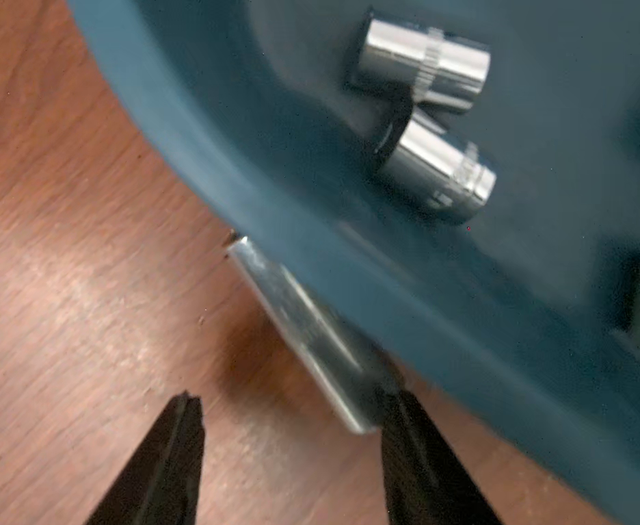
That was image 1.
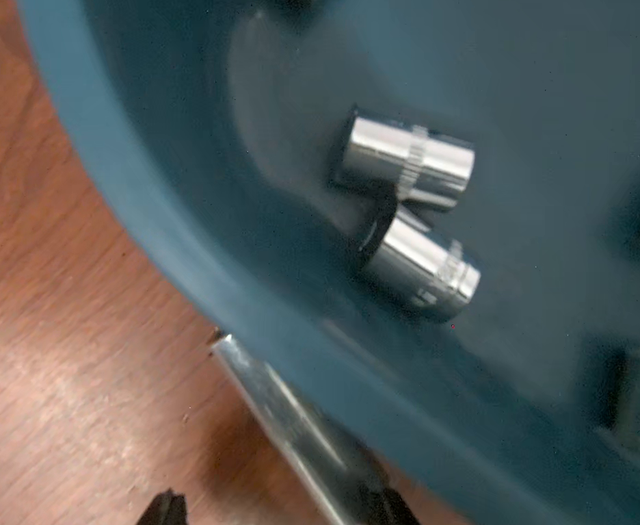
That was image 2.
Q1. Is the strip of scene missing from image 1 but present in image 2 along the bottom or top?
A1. top

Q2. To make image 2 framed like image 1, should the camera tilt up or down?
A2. down

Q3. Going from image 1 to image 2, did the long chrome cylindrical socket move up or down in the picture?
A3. down

